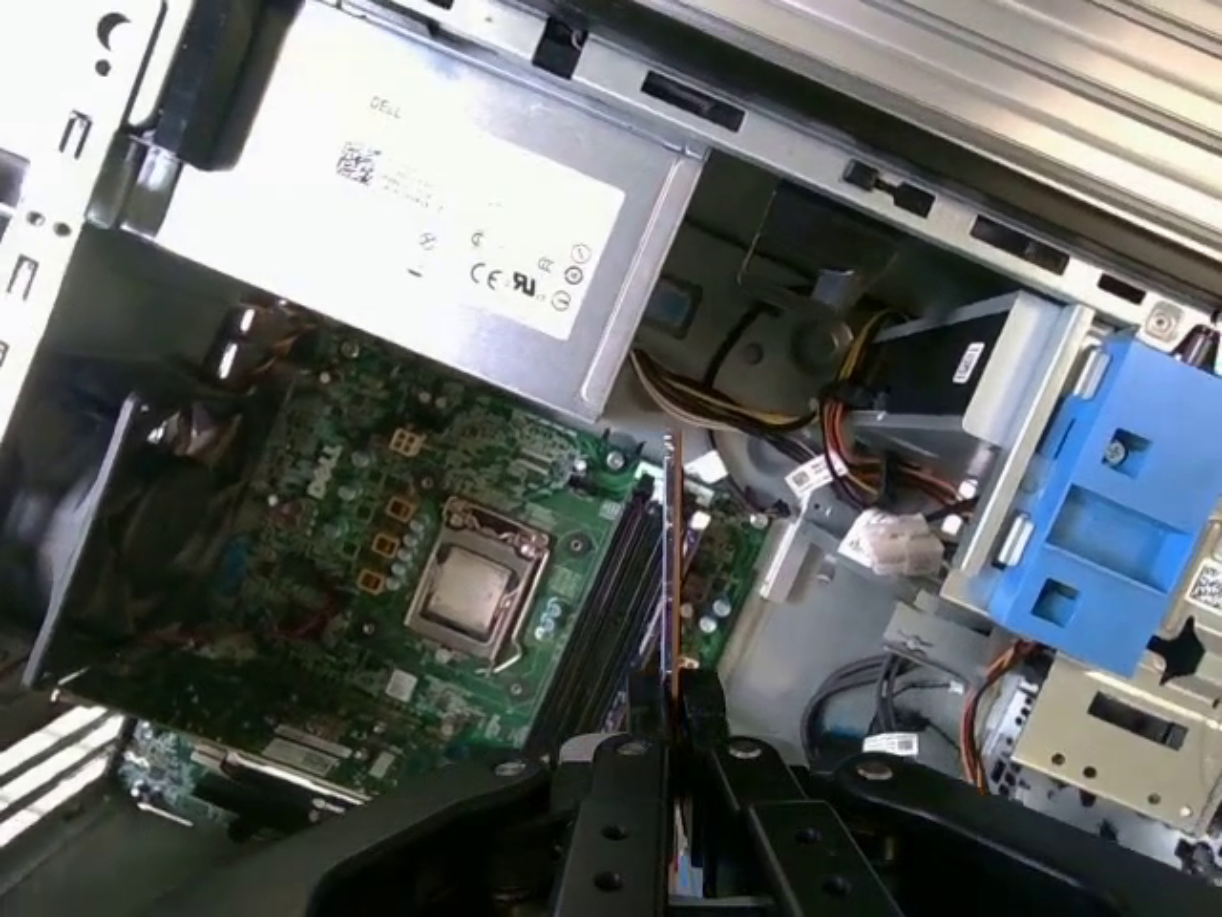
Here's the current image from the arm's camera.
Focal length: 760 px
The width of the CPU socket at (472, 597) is 5.1 centimetres.
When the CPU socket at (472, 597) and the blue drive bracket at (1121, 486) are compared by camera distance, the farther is the CPU socket.
